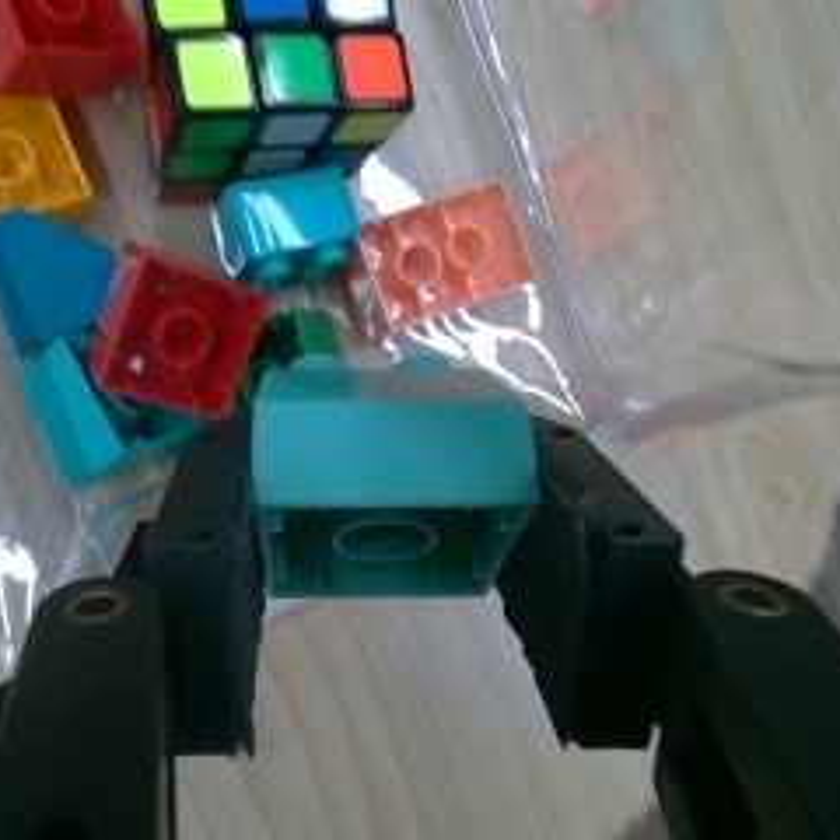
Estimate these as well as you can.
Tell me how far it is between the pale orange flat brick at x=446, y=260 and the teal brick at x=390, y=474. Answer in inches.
5.6 in.
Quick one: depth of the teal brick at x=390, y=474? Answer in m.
0.081 m.
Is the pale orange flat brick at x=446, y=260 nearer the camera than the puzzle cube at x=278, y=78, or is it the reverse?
The puzzle cube.
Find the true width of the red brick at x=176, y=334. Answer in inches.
1.4 in.
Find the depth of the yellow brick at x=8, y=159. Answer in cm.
18.6 cm.
